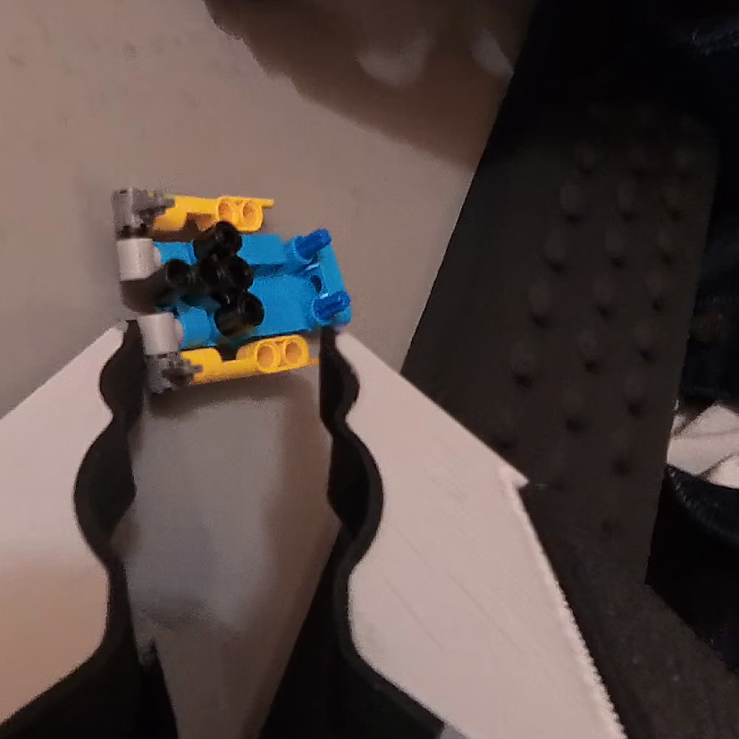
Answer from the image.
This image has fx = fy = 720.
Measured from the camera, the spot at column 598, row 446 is 23.2 centimeters away.
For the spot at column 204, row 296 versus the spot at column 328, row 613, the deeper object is the spot at column 328, row 613.
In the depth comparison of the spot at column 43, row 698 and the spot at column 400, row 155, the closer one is the spot at column 43, row 698.
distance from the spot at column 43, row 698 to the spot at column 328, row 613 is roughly 11.5 centimeters
